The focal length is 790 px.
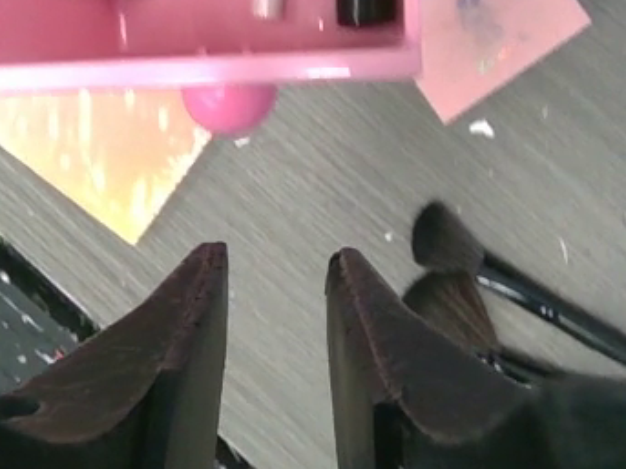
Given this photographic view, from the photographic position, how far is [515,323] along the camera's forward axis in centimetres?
36.4

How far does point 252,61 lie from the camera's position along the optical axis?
11.5cm

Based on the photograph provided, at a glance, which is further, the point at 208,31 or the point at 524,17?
the point at 524,17

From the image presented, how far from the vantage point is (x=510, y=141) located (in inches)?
13.60

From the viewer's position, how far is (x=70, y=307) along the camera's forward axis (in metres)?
0.397

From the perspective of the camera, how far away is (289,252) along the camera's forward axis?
0.367 meters

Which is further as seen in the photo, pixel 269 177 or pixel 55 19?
pixel 269 177

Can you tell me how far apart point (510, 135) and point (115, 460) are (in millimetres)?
309

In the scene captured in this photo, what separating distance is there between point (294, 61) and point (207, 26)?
0.251 feet

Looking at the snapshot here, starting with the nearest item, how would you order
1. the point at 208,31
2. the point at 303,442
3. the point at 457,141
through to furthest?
1. the point at 208,31
2. the point at 457,141
3. the point at 303,442

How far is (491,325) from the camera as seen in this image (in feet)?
1.190

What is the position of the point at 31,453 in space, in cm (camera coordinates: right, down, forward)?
(-1.6, 1.2, 4.5)

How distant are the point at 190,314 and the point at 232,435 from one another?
11.78 inches

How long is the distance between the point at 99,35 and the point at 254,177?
189mm

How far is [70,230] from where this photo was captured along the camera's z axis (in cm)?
37.7

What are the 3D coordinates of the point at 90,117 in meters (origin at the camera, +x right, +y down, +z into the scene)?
(-0.101, -0.053, 0.352)

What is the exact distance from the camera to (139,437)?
0.069 metres

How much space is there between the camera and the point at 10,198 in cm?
37.6

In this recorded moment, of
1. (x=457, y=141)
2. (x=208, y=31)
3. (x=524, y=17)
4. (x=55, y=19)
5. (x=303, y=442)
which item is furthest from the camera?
(x=303, y=442)

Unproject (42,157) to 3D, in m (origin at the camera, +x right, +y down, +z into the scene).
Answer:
(-0.124, -0.035, 0.357)

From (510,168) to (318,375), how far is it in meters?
0.130

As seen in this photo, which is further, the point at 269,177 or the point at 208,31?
the point at 269,177

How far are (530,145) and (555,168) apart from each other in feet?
0.050
